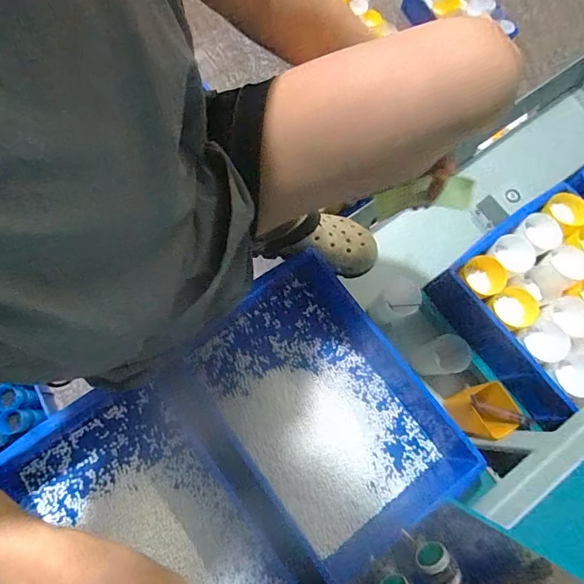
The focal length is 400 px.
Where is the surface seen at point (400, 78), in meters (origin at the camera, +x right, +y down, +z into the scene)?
(0.087, -0.178, 0.364)

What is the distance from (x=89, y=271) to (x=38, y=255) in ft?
0.130

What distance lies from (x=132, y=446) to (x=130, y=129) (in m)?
0.514

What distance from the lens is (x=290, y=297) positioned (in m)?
0.700

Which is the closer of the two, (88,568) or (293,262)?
(88,568)

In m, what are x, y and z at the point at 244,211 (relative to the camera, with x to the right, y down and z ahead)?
(-0.051, -0.078, 0.404)

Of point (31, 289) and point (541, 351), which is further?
point (541, 351)

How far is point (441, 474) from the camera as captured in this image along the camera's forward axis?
0.639 m

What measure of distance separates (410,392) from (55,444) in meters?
0.569

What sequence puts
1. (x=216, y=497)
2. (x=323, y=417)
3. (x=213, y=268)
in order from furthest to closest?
(x=323, y=417), (x=216, y=497), (x=213, y=268)

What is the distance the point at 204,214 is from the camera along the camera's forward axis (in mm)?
391

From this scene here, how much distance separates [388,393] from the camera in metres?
0.676

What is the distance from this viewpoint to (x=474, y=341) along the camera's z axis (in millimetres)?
687

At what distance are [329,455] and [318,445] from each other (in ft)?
0.074

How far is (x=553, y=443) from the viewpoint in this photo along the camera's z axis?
631 millimetres

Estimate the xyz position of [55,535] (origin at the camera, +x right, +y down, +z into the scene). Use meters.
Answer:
(-0.153, 0.157, 0.234)

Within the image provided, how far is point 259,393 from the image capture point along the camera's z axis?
64.4cm

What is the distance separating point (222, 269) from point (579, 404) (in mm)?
564

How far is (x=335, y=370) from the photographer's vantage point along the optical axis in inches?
26.65

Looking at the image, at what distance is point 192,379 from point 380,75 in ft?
1.595

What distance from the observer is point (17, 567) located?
222 millimetres

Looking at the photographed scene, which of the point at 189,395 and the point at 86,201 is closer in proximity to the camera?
the point at 86,201

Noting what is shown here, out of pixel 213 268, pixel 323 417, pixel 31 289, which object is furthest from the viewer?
pixel 323 417
